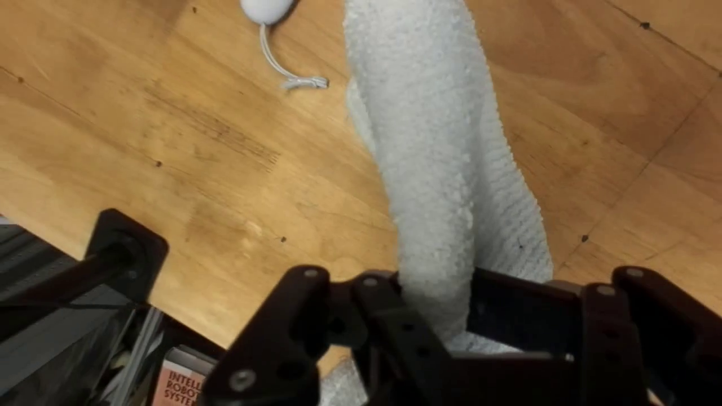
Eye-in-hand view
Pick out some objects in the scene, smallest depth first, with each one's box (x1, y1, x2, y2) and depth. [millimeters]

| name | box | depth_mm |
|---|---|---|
| black clamp | [0, 209, 168, 342] | 415 |
| orange book | [152, 346, 214, 406] | 929 |

